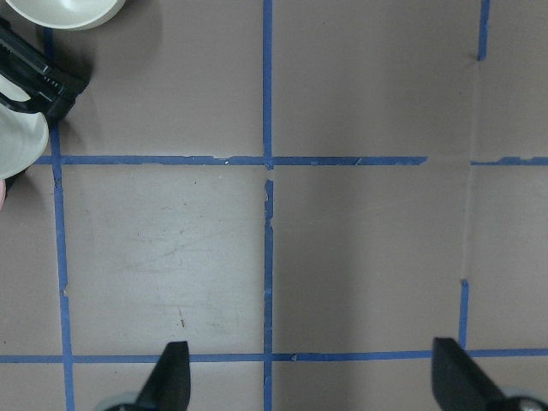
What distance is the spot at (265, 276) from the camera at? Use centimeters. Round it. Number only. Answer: 48
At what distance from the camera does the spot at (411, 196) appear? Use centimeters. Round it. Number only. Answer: 47
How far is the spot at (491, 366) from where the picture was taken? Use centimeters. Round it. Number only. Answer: 50
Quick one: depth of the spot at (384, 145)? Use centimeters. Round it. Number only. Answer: 46
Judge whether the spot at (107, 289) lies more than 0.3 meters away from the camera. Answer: Yes
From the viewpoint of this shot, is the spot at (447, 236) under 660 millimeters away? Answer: Yes
